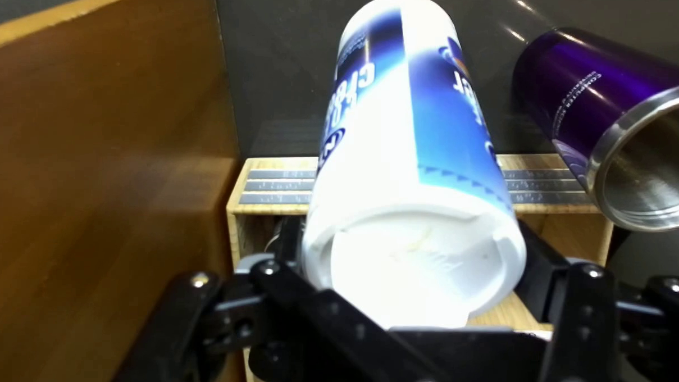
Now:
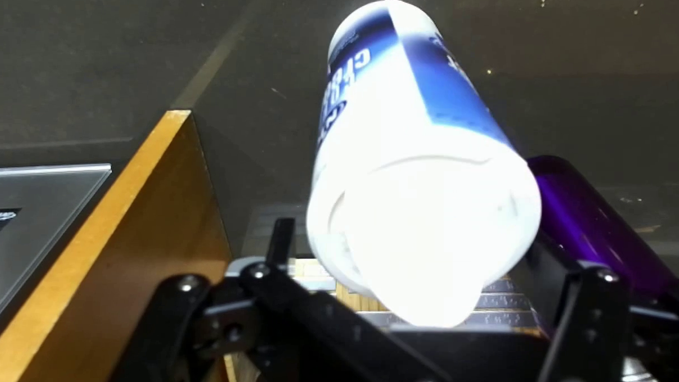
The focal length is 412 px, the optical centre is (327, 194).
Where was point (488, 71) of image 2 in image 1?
out of view
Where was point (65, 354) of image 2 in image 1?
[81, 62]
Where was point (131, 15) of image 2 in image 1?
out of view
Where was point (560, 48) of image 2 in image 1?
out of view
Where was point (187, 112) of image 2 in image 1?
out of view
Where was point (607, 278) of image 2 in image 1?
on the gripper
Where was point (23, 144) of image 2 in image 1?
[34, 8]
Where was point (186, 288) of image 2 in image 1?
on the gripper
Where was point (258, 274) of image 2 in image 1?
on the gripper
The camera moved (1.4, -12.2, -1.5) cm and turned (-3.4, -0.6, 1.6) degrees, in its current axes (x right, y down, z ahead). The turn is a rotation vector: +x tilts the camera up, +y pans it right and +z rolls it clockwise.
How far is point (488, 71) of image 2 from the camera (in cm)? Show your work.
In image 1: out of view, so can't triangulate
Depth ≈ 28.6 cm
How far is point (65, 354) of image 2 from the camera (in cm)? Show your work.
In image 1: (81, 62)
Lens distortion: small
With the camera's turn undone = (81, 62) rotated by (3.4, 0.6, -1.6) degrees = (78, 42)
Shift in y = 42 - 354 = -312 px
Pixels from centre = 42 - 194 = -152 px
Depth = (focal length * move down - pixels from centre * move ahead) / shift = (412 * (-12.2) - (-152) * (-1.5)) / (-312) = (-5026.4 - 228) / (-312) = -5254.4 / (-312) = 16.8 cm
